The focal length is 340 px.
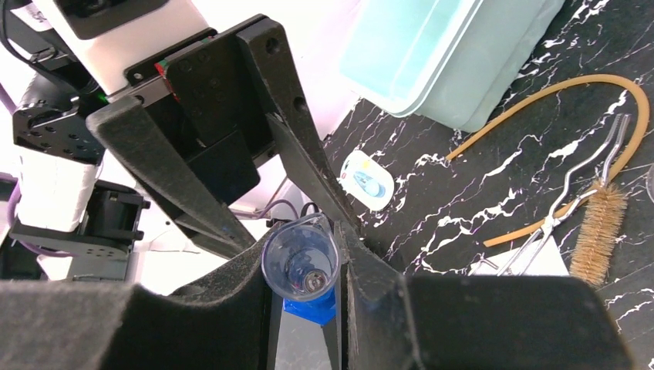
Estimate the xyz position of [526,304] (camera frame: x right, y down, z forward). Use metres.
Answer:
(0.020, 0.011, 0.033)

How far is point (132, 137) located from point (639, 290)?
0.382 m

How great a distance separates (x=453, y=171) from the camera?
456 millimetres

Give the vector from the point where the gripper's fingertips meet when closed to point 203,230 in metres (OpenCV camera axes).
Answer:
(-0.058, 0.005, 0.028)

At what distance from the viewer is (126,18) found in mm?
138

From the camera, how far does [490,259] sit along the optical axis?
0.382m

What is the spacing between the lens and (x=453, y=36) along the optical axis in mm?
319

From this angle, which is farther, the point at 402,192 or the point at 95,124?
the point at 402,192

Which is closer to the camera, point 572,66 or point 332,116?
point 572,66

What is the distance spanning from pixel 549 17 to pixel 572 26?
2.7 centimetres

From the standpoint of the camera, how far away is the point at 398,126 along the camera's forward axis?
0.576 metres

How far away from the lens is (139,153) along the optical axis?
0.470 ft

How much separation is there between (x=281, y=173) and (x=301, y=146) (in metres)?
0.723

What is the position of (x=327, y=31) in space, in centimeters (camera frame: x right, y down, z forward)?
(0.0, -30.1, 64.1)

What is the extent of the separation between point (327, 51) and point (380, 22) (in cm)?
19.8

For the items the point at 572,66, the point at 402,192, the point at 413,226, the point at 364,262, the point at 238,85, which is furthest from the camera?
the point at 402,192

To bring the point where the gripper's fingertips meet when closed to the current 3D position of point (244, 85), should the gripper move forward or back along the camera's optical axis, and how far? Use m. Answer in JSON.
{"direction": "forward", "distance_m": 0.027}

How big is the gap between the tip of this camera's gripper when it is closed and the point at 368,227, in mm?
437

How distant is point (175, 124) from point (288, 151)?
0.197 ft

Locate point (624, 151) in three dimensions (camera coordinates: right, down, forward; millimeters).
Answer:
(268, -33, 298)

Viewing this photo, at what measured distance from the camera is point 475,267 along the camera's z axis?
389 mm

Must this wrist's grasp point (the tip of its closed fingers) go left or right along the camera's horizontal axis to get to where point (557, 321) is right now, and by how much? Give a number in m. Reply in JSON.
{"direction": "right", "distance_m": 0.030}

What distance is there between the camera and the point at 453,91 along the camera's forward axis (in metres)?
0.363

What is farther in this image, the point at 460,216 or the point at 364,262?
the point at 460,216

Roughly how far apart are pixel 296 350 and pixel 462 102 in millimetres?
551

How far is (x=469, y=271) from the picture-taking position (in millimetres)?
403

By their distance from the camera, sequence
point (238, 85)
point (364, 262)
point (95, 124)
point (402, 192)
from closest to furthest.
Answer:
point (364, 262)
point (95, 124)
point (238, 85)
point (402, 192)
